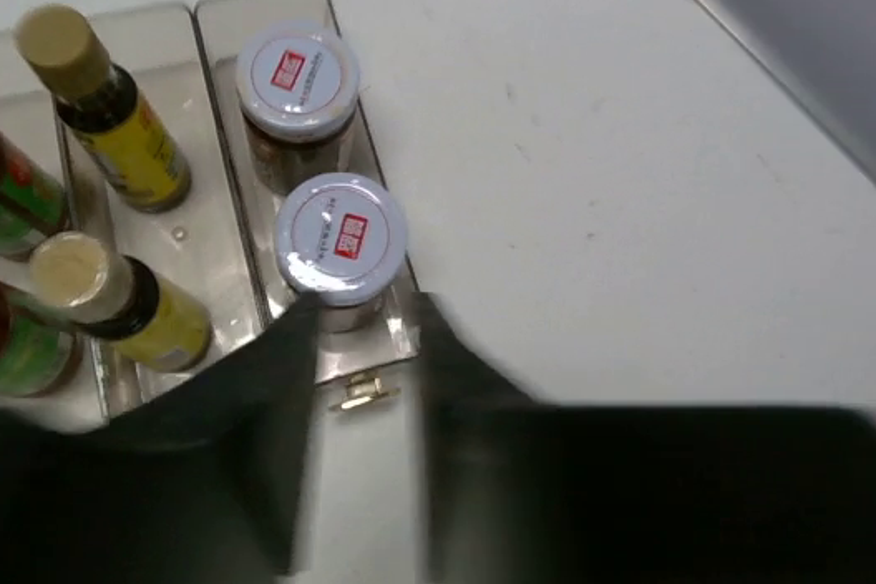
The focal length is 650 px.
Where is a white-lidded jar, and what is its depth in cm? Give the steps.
Position in the image: (340, 224)
Opposite edges: (299, 186), (383, 295)
Span in the image = sqrt((383 - 299)**2 + (295 - 186)**2) = 138 px
Real span ~ 6.4 cm
Depth = focal length * real span / span in the image = 650 * 6.4 / 138 = 30.1 cm
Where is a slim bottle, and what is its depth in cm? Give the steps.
Position in the image: (100, 102)
Opposite edges: (72, 131), (134, 84)
Span in the image = sqrt((134 - 72)**2 + (131 - 84)**2) = 78 px
Real span ~ 3.5 cm
Depth = focal length * real span / span in the image = 650 * 3.5 / 78 = 29.2 cm
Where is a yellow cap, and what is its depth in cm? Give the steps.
Position in the image: (60, 47)
Opposite edges: (35, 72), (91, 28)
Span in the image = sqrt((91 - 35)**2 + (72 - 28)**2) = 71 px
Real span ~ 2.7 cm
Depth = focal length * real span / span in the image = 650 * 2.7 / 71 = 24.7 cm
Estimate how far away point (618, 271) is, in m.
0.410
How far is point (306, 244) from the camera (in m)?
0.295
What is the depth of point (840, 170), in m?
0.449
